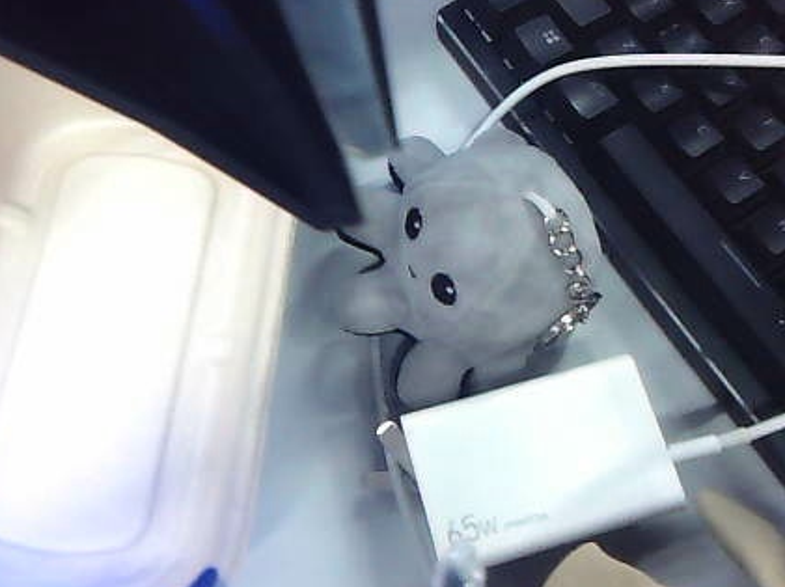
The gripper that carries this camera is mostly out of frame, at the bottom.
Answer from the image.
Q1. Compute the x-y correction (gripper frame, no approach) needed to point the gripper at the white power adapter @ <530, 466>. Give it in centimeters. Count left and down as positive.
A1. -3.9, 8.5

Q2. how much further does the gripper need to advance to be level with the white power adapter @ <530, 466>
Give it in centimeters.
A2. 9.9

